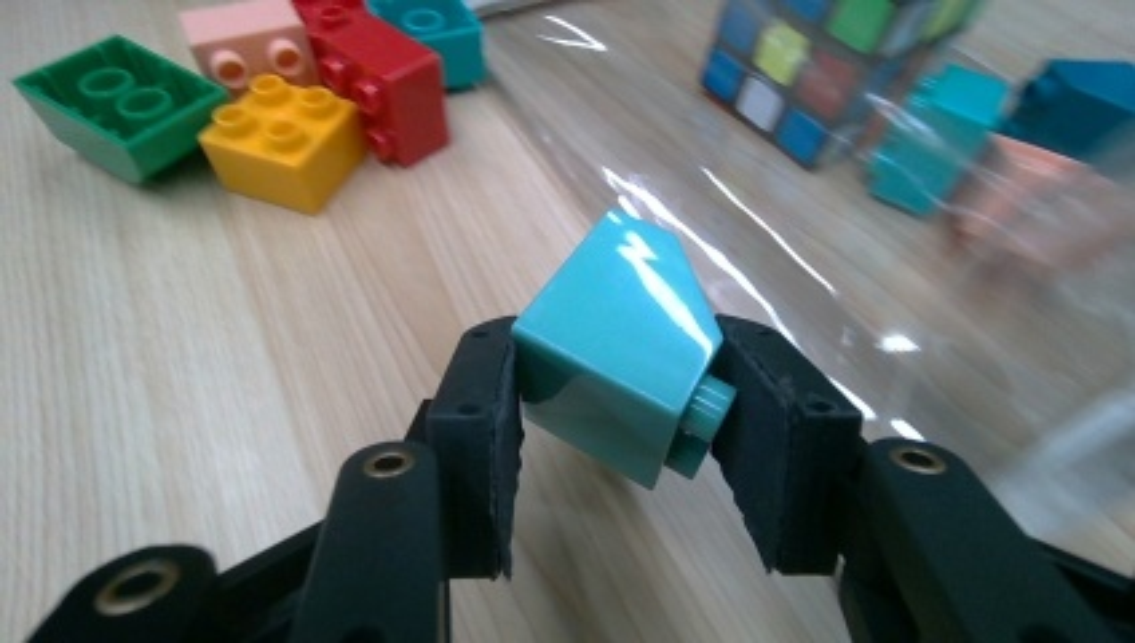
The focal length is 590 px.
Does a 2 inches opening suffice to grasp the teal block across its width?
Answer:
yes
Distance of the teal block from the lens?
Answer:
about 3.0 inches
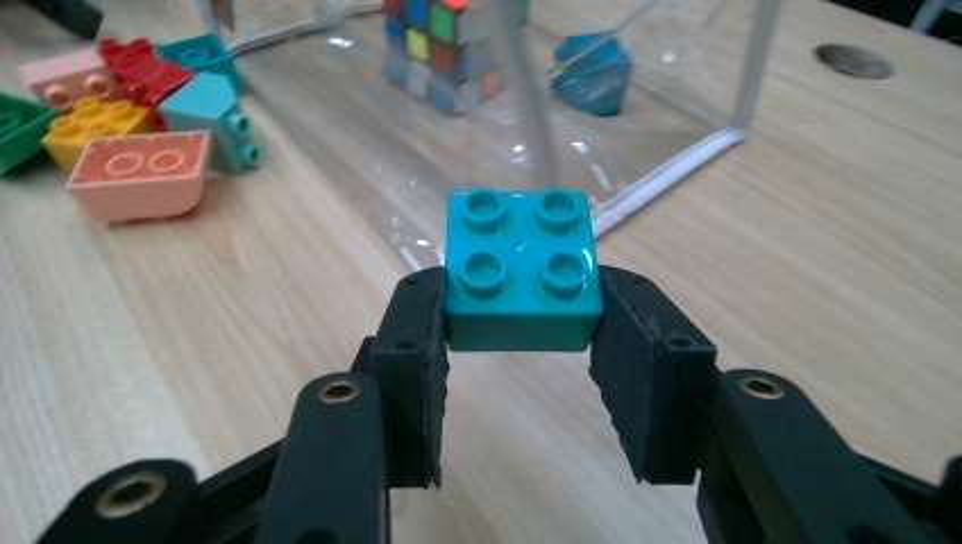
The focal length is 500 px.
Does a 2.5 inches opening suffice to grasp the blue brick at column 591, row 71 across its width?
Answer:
yes
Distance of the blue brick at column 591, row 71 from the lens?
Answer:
about 10.8 inches
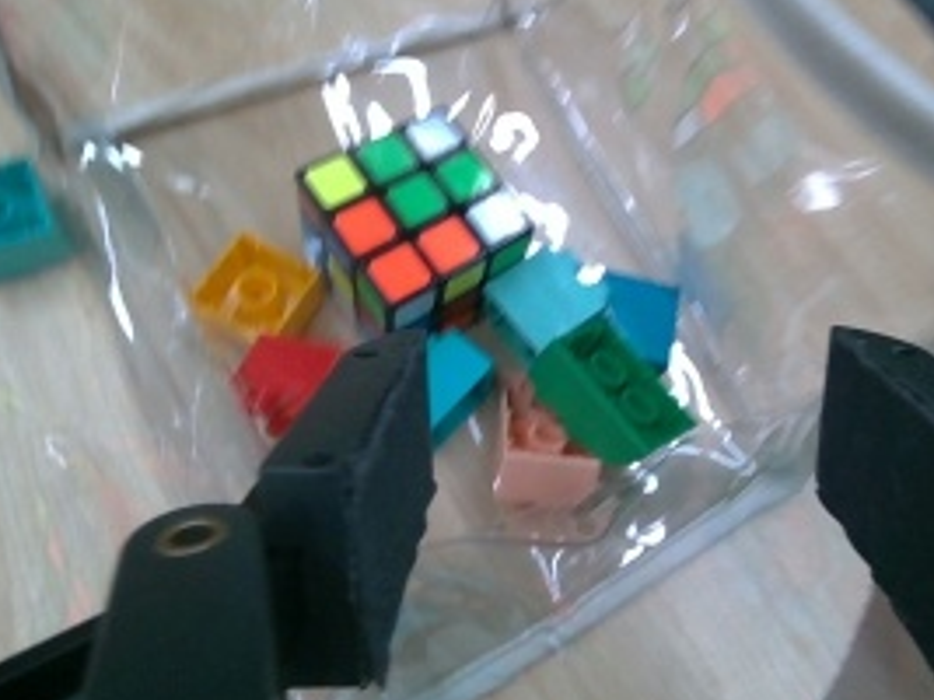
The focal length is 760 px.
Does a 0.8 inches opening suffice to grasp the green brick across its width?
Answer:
no
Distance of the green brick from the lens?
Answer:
about 9.6 inches
